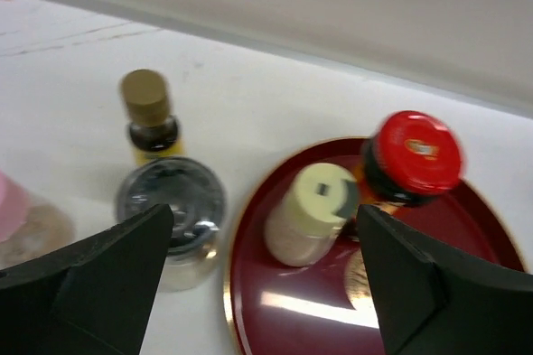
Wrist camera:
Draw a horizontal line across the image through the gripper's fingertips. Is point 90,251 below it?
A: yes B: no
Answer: A
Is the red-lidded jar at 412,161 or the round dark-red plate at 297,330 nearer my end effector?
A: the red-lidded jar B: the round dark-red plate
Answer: A
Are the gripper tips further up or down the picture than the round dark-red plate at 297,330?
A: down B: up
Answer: B
